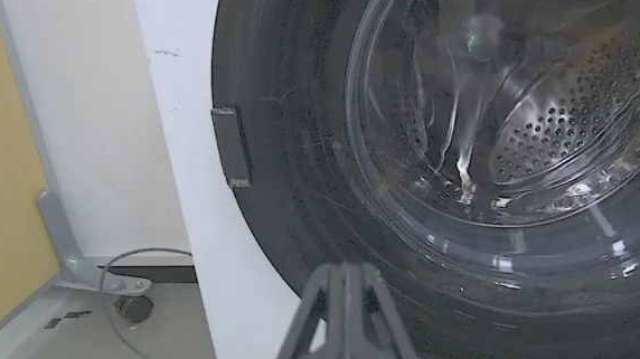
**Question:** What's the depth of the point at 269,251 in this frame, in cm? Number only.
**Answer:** 46.1

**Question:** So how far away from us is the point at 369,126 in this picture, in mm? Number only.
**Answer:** 466

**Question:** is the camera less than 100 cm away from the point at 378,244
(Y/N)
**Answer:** Y

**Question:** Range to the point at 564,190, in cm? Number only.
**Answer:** 47.3

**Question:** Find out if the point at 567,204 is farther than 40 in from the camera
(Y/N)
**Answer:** N

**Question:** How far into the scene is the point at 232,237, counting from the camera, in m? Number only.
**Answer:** 0.498

